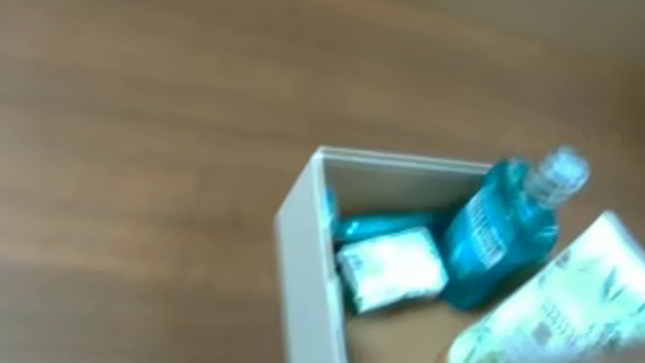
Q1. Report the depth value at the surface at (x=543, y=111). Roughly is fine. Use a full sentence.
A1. Looking through the camera, the surface at (x=543, y=111) is about 74 centimetres away.

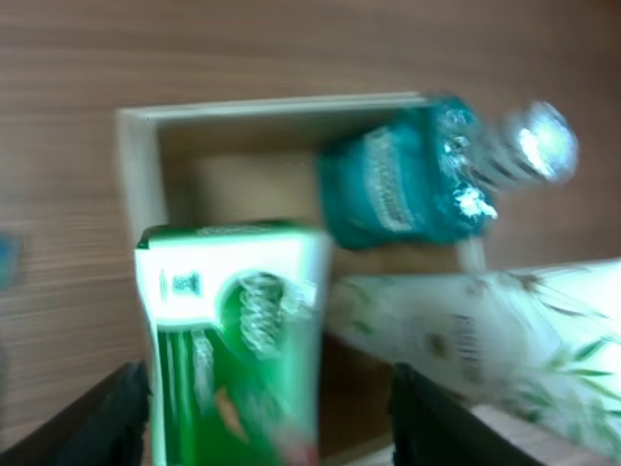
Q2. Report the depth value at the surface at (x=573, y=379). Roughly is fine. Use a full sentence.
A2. Looking through the camera, the surface at (x=573, y=379) is about 17 centimetres away.

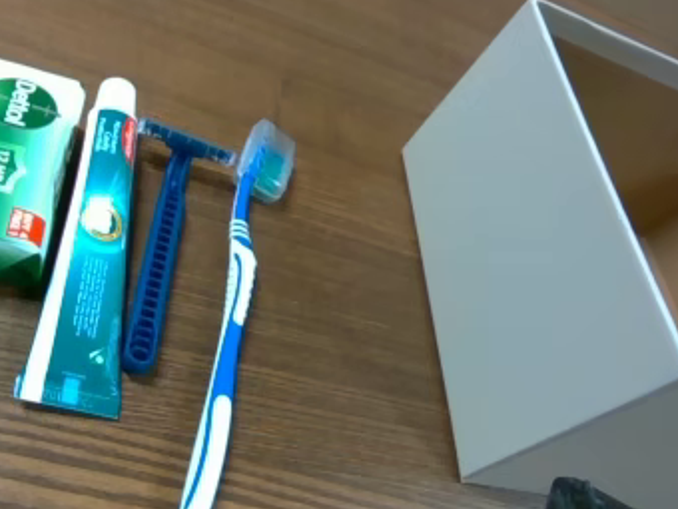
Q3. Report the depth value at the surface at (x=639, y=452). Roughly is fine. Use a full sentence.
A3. Looking through the camera, the surface at (x=639, y=452) is about 24 centimetres away.

